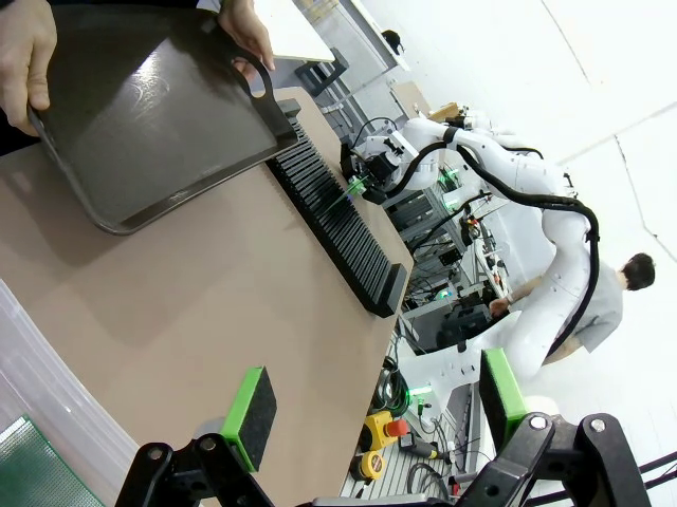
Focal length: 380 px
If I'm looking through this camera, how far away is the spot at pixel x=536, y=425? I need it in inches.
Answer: 3.3 in.
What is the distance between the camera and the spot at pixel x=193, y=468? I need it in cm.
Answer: 8.9 cm.
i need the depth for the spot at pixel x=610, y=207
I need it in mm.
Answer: 3559 mm.
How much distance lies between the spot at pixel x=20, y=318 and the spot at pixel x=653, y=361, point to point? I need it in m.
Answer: 3.795 m.
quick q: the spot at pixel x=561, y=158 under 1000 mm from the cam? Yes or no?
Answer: No.
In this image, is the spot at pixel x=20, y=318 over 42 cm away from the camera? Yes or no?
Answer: No.
